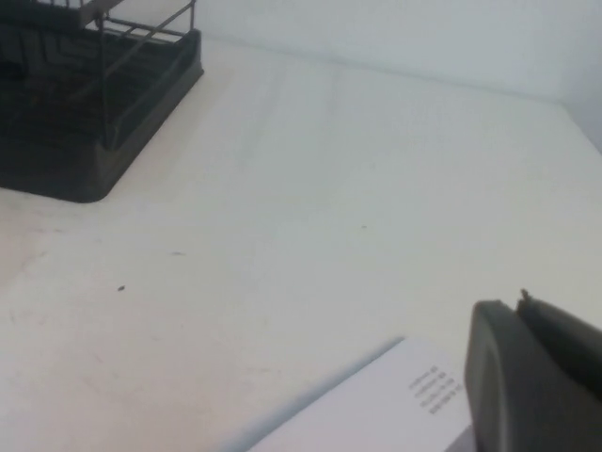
Input: Tell which is farther away: the spot at (581, 110) or the rack at (75, 142).
Output: spot at (581, 110)
Input: Is the spot at (71, 250) less than 80 centimetres away from where the picture was taken?
Output: Yes
Input: Depth of the spot at (414, 345) from the viewer, in cm? Just the number.
Output: 33.4
Input: Which lies at the greater depth: the spot at (424, 217) or the spot at (307, 336)?
Output: spot at (424, 217)
Input: How far does the spot at (382, 384) lie from the point of view of this shot, in cm? Just the number.
Output: 30.3
Input: In this photo, does the spot at (174, 217) lie less than 20 centimetres from the point the shot was taken from?
Output: No
